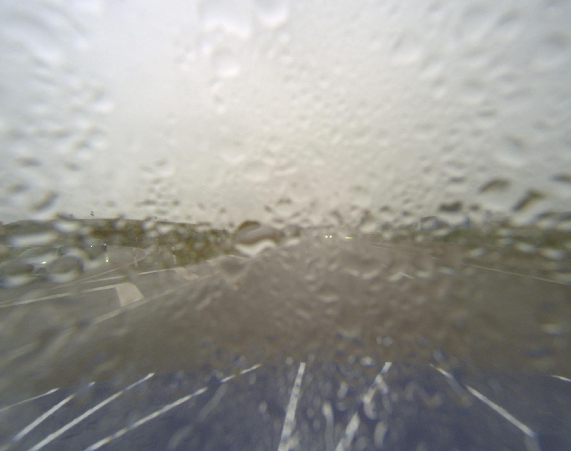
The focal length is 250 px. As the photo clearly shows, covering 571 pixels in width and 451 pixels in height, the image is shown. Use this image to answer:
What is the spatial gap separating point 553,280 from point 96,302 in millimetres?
13862

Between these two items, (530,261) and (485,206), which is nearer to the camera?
(530,261)

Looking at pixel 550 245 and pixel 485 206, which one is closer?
pixel 550 245

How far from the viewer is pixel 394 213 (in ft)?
10.7

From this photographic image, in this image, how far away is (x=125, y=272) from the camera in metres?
13.5

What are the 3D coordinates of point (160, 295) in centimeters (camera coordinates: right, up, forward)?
(-355, -203, 748)

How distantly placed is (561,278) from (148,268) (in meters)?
17.8

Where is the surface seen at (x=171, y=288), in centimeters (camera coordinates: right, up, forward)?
(-366, -208, 845)

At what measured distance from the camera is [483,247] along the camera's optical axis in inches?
469

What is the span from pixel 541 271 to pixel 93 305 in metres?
13.9

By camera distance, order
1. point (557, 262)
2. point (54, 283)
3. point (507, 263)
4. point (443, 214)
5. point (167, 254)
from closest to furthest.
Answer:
point (557, 262) → point (507, 263) → point (54, 283) → point (167, 254) → point (443, 214)

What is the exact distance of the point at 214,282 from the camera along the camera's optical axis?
30.3 ft

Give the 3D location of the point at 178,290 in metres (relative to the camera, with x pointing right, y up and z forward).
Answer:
(-3.32, -2.05, 8.14)

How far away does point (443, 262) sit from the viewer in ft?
41.1

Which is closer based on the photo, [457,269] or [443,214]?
[457,269]

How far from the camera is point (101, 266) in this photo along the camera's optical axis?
17.9m

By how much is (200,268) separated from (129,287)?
4.54 meters

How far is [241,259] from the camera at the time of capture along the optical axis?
57.6 ft

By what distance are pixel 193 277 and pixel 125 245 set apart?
1646 inches

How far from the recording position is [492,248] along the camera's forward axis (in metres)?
10.9

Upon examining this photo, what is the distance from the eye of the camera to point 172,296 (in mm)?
7312

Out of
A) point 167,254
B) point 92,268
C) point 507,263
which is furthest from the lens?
point 167,254

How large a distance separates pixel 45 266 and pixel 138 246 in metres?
32.8
